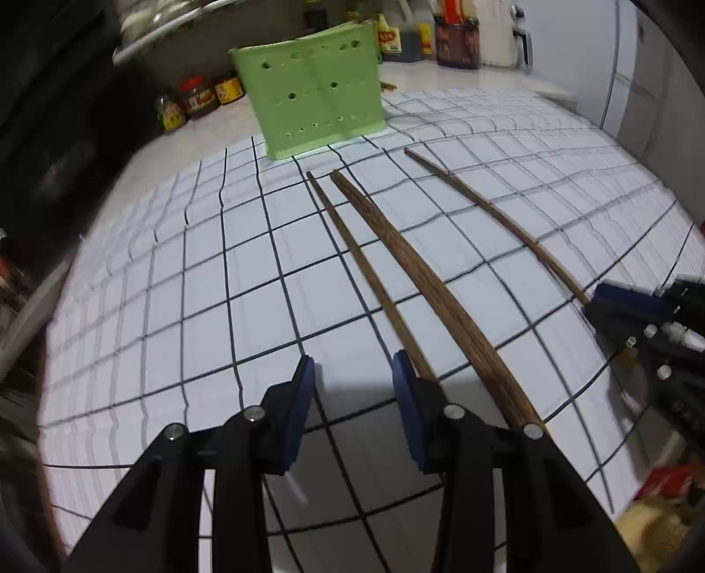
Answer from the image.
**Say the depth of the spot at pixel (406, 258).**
16.0 cm

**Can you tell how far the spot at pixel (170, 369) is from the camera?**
14.3 cm

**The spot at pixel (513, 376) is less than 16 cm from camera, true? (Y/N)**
Y

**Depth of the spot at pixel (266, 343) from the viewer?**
14.6 cm

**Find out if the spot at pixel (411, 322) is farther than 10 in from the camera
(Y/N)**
N

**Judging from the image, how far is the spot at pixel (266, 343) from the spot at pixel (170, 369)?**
7.3 cm

